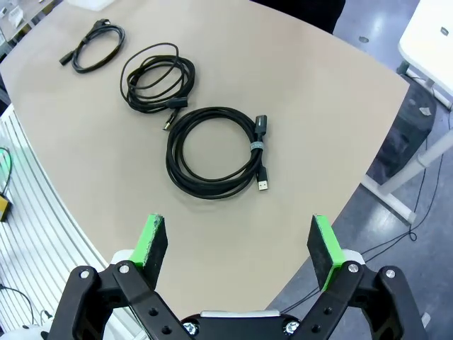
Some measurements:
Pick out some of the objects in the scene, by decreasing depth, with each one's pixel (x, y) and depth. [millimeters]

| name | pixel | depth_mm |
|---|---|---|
| white table | [41, 243] | 534 |
| coiled black cable | [101, 26] | 530 |
| coiled black cable | [175, 97] | 425 |
| white table | [330, 107] | 395 |
| coiled black cable | [178, 171] | 368 |

